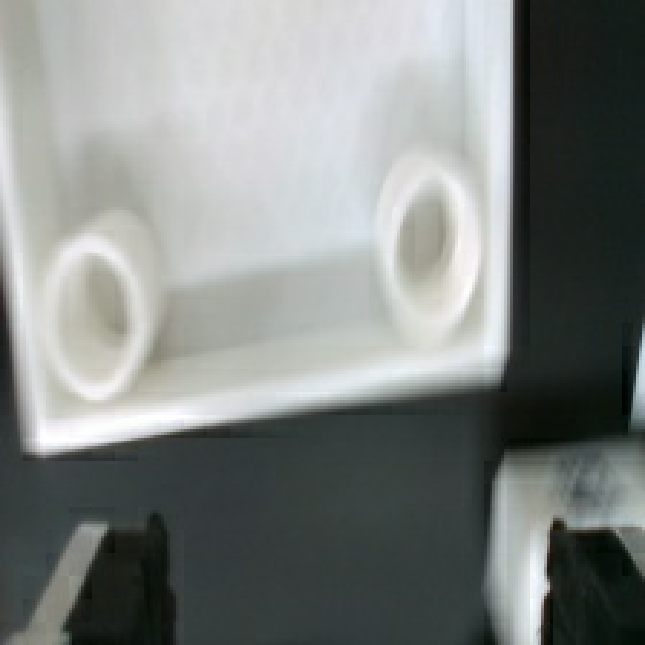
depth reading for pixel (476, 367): 0.190 m
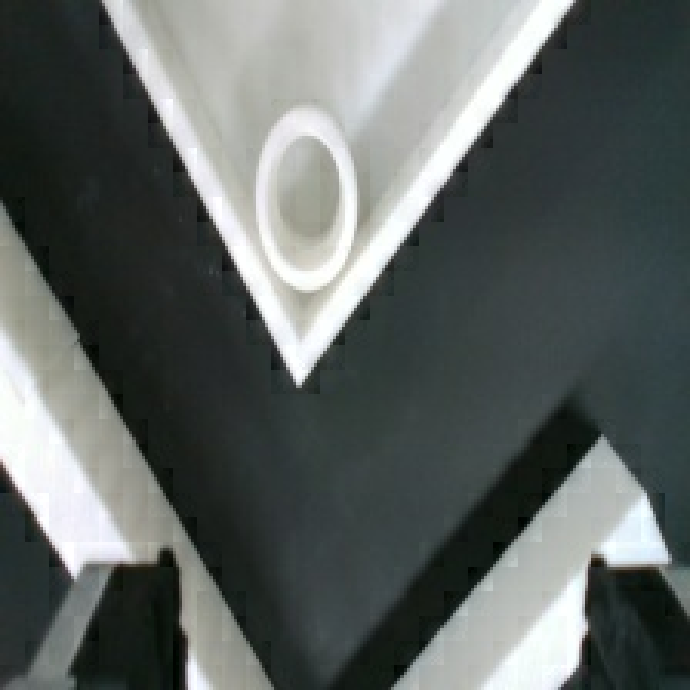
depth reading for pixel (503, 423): 0.199 m
